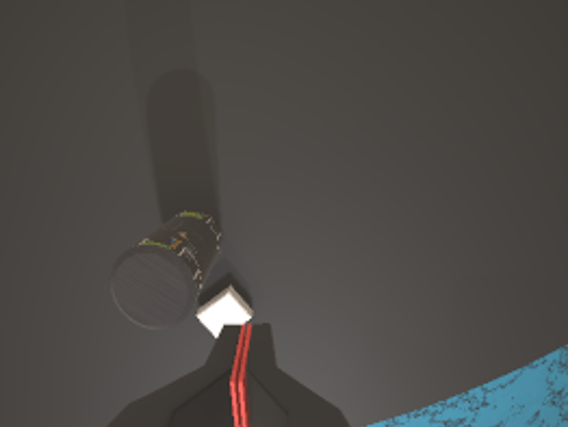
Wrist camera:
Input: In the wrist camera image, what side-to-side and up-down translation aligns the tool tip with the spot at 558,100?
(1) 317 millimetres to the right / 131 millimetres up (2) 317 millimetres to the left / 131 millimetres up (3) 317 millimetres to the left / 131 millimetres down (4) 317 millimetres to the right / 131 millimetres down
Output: (1)
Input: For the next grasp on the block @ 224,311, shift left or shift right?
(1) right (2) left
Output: (2)
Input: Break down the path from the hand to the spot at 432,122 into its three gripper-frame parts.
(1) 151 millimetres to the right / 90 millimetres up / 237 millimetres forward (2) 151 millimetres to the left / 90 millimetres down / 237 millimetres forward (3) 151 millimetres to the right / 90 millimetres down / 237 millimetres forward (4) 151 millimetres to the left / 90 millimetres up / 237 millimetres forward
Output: (1)
